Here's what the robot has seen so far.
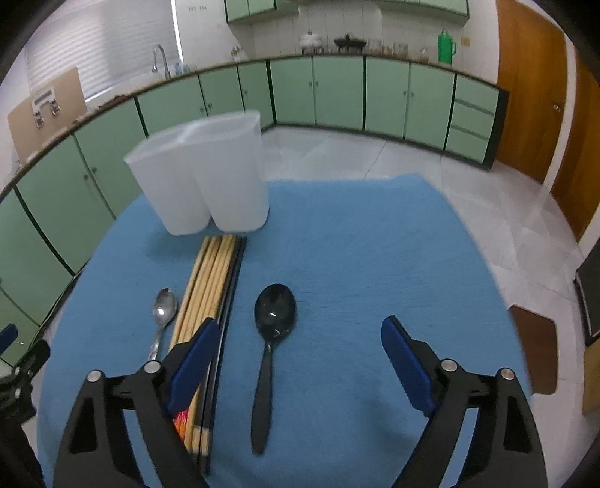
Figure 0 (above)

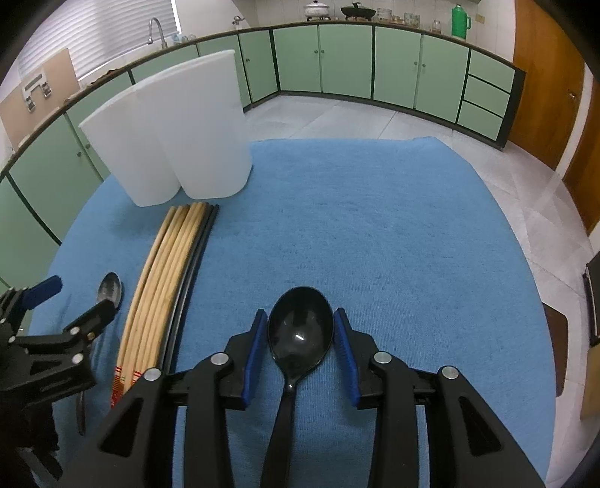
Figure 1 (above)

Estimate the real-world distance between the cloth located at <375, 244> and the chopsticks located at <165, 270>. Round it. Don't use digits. six inches
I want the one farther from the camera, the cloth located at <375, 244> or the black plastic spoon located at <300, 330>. the cloth
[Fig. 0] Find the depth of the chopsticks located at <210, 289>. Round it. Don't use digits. eight inches
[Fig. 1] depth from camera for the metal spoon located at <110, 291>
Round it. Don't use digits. five inches
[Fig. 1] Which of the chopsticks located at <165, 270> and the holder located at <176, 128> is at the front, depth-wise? the holder
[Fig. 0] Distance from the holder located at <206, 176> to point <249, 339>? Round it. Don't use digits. six inches
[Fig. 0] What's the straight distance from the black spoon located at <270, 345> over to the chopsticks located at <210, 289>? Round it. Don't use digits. three inches
